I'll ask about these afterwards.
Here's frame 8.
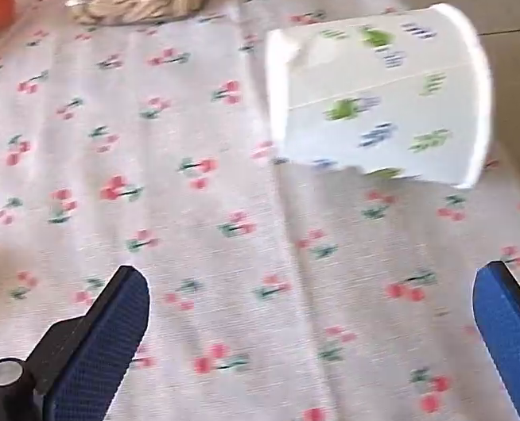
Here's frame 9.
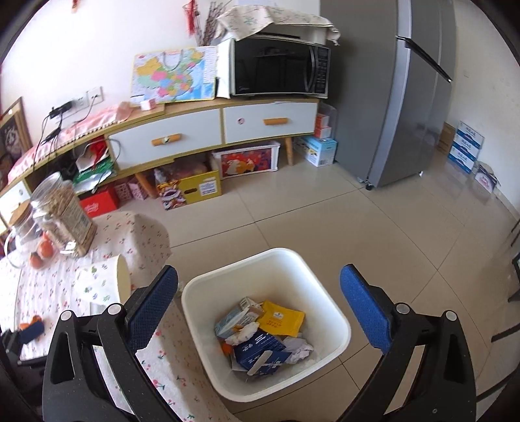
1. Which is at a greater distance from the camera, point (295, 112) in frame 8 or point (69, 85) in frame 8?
Between point (295, 112) in frame 8 and point (69, 85) in frame 8, the more distant from the lens is point (69, 85) in frame 8.
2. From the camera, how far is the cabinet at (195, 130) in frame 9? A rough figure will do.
In camera coordinates, the cabinet at (195, 130) in frame 9 has a depth of 75 cm.
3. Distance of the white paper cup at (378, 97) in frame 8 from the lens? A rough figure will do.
From the lens, the white paper cup at (378, 97) in frame 8 is about 17 cm away.
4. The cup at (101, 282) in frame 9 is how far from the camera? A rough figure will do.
Relative to the camera, the cup at (101, 282) in frame 9 sits at a depth of 20 cm.
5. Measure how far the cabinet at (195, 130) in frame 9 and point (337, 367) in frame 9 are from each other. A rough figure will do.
The real-world distance between the cabinet at (195, 130) in frame 9 and point (337, 367) in frame 9 is approximately 96 cm.
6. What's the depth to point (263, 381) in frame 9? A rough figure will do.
The estimated depth of point (263, 381) in frame 9 from the camera is 35 cm.
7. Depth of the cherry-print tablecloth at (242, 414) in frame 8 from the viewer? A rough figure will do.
The estimated depth of the cherry-print tablecloth at (242, 414) in frame 8 from the camera is 17 cm.
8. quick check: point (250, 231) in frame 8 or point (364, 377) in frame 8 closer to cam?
Measured from the camera, the closer of point (250, 231) in frame 8 and point (364, 377) in frame 8 is point (364, 377) in frame 8.
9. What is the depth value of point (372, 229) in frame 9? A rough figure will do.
Relative to the camera, point (372, 229) in frame 9 sits at a depth of 77 cm.
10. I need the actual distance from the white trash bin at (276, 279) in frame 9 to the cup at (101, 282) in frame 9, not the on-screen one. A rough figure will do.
Between the white trash bin at (276, 279) in frame 9 and the cup at (101, 282) in frame 9, the distance is 34 cm.
